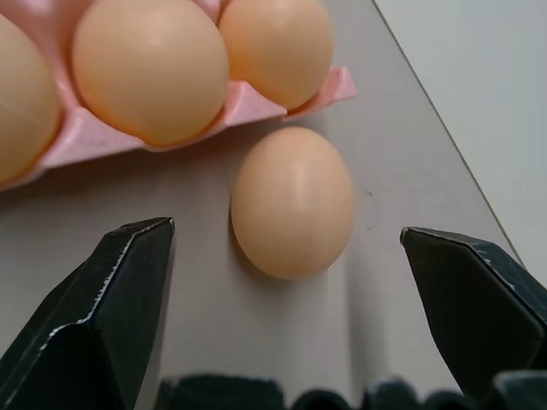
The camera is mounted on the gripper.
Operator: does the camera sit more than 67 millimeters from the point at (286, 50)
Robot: yes
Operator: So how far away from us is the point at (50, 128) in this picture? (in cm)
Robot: about 7.7 centimeters
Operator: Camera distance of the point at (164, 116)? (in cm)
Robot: about 8.9 centimeters
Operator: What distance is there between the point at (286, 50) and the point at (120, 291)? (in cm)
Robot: about 8.1 centimeters
